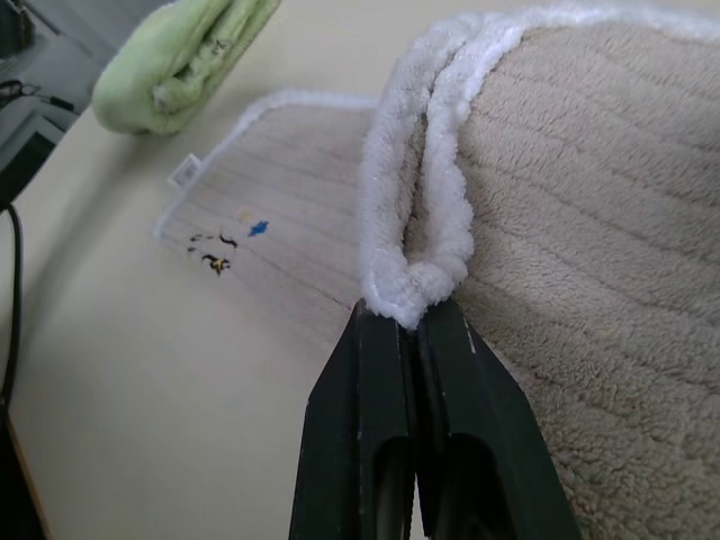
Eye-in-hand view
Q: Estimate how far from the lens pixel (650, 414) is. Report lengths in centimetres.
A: 7.6cm.
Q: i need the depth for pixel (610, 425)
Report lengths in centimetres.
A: 7.7cm.
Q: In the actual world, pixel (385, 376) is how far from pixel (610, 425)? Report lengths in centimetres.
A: 4.3cm.
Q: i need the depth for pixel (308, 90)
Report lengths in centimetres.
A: 27.6cm.
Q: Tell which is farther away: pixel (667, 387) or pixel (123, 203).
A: Pixel (123, 203).
